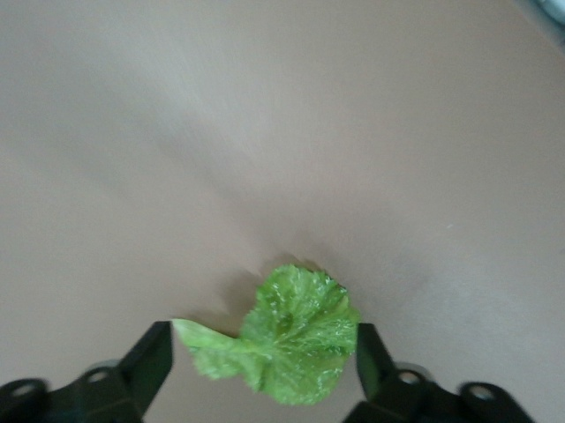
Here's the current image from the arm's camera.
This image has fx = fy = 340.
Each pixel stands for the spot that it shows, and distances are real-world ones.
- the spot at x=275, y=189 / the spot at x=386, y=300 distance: 0.140 m.
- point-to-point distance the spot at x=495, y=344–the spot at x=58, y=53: 0.459 m.
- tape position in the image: No tape in this image.
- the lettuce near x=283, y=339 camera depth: 0.302 m.
